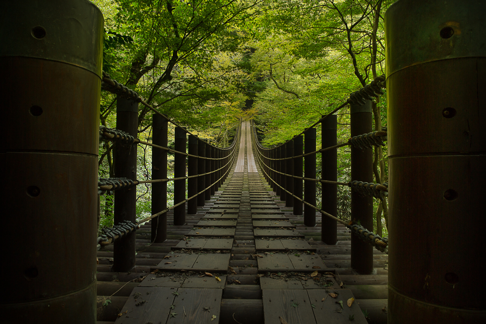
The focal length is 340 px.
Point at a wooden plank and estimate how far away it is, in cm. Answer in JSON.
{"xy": [205, 282], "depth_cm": 192.3}
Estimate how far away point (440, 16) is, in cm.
114.1
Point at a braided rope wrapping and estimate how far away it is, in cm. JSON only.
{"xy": [116, 231], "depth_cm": 182.4}
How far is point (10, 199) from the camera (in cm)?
114.5
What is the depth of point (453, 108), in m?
1.130
